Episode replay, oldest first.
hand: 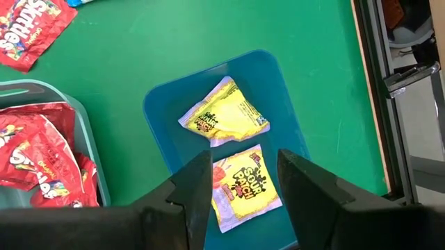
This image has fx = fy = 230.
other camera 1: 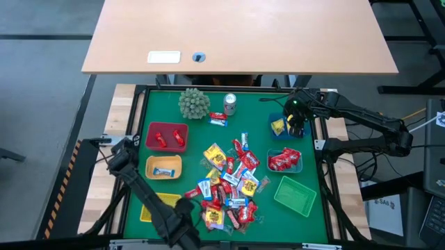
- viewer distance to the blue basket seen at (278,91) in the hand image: 217 millimetres
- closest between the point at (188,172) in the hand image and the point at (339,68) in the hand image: the point at (188,172) in the hand image
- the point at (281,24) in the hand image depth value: 272 millimetres
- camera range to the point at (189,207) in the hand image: 62 millimetres
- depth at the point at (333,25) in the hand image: 286 millimetres
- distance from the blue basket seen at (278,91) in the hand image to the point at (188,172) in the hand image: 160 millimetres
